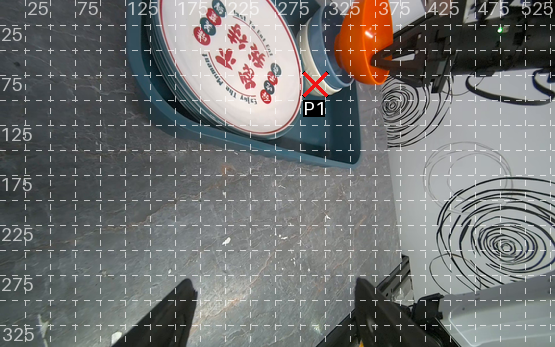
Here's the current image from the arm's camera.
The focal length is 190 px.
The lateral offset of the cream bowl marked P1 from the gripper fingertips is 6.9 cm to the right.
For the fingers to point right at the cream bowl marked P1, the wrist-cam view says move up.
